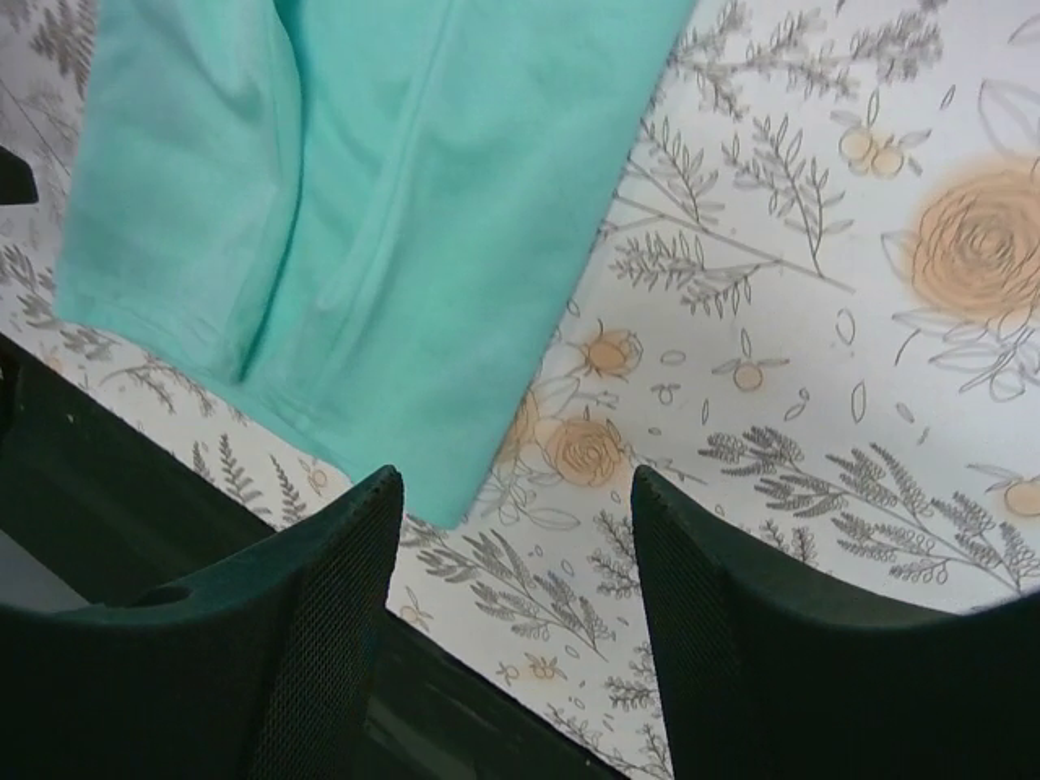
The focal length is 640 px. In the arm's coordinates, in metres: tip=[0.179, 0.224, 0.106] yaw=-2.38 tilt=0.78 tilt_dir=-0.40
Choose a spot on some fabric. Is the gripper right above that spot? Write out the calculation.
Fabric: pixel (337, 203)
Spot straight below the gripper: (609, 410)
Gap right in the picture ≈ -0.113 m
Gap up in the picture ≈ 0.077 m
Picture right, in the arm's axes = (cos(yaw), sin(yaw)) = (cos(-2.38), sin(-2.38)) = (-0.724, -0.690)
Picture up, in the arm's axes = (-sin(yaw), cos(yaw)) = (0.690, -0.724)
Move = gap right × picture right + gap up × picture up = -0.113 × (-0.724, -0.690) + 0.077 × (0.690, -0.724) = (0.135, 0.022) m
New position = tip + move = (0.179, 0.224) + (0.135, 0.022) = (0.314, 0.246) m
Distance to move = √(0.135² + 0.022²) = 0.137 m
Lined up (within 0.02 m)? 0.137 ≥ 0.02, so no
